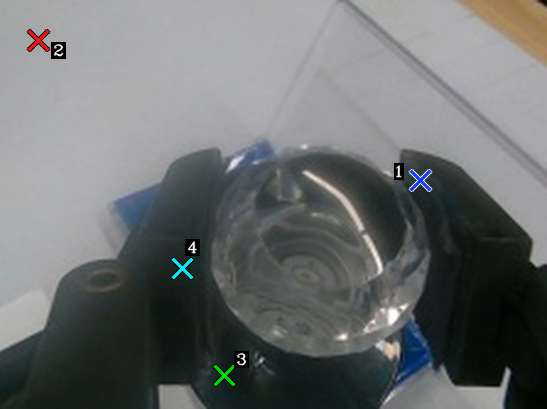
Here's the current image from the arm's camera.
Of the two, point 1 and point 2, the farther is point 2.
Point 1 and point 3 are 2.0in apart.
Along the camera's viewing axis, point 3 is 3.9in out.
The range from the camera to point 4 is 3.1in.
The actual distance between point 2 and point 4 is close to 12.1in.
